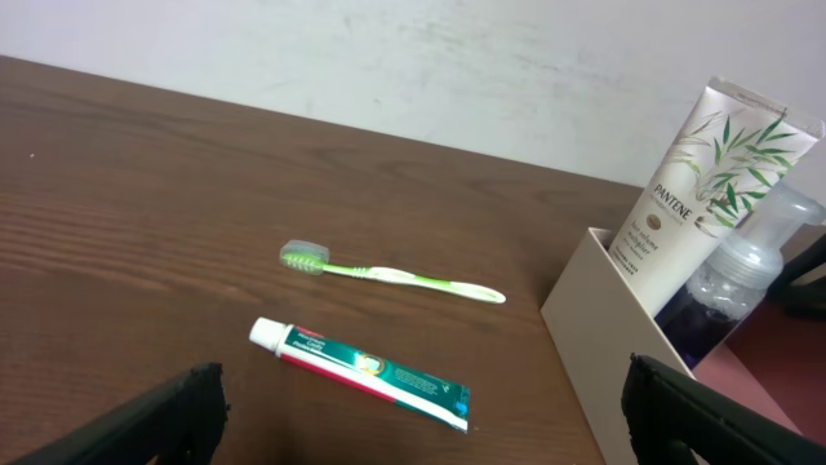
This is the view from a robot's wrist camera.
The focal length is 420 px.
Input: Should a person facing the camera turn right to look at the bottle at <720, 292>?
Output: no
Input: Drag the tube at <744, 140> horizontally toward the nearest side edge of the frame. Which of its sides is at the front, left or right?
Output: right
